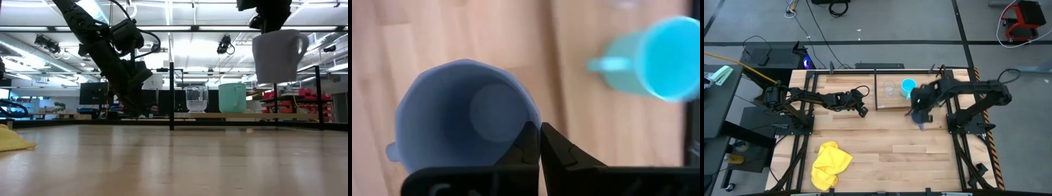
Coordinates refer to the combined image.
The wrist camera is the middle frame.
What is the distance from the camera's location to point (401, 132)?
0.097 meters

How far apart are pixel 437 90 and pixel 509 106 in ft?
0.215

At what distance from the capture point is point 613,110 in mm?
300

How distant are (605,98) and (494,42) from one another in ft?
0.683

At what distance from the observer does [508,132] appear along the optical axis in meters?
0.167

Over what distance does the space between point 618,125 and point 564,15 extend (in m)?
0.207

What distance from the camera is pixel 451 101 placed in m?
0.139

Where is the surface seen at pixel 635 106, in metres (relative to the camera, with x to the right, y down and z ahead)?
(0.197, 0.013, 0.311)

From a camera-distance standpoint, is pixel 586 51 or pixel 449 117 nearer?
pixel 449 117

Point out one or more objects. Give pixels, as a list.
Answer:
- handle [391,152]

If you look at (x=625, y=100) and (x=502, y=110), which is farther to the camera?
(x=625, y=100)

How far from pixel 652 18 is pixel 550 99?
20.7 cm

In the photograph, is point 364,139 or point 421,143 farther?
point 364,139

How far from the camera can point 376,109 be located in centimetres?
28.7

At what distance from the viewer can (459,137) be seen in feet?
0.481

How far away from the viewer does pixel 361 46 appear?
0.272 meters

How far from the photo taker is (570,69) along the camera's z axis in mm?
289

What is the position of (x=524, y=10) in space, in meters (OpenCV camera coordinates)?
(0.000, -0.147, 0.290)
